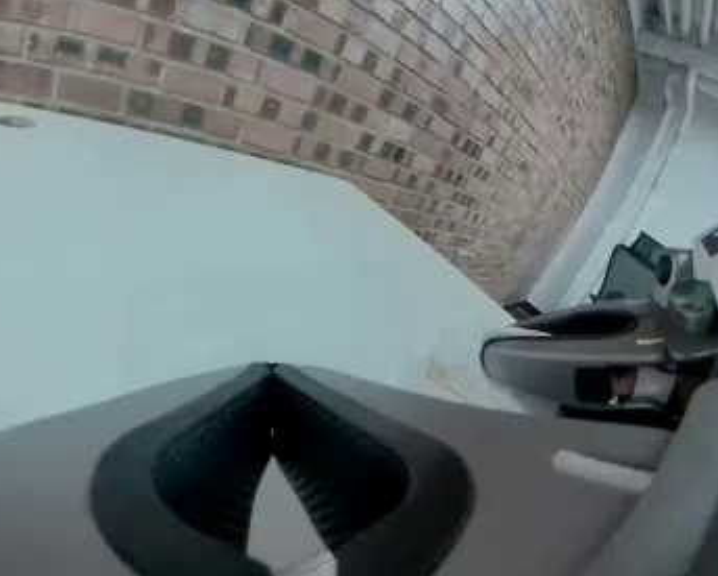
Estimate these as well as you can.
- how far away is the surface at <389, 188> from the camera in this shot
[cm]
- around 92 centimetres
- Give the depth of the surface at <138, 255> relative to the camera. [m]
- around 0.21 metres
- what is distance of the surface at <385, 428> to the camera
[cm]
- around 8 centimetres
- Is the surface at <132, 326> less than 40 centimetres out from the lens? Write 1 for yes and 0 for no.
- 1
